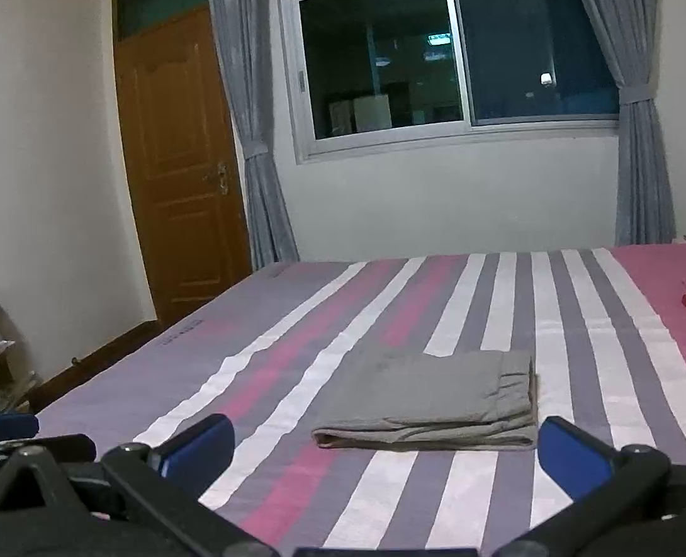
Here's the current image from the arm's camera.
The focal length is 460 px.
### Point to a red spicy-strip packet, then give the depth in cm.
I can't see the red spicy-strip packet here.

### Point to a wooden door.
column 180, row 166

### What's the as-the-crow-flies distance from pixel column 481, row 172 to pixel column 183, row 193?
They're about 160cm apart.

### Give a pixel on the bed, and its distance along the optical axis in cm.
column 620, row 361, 65cm

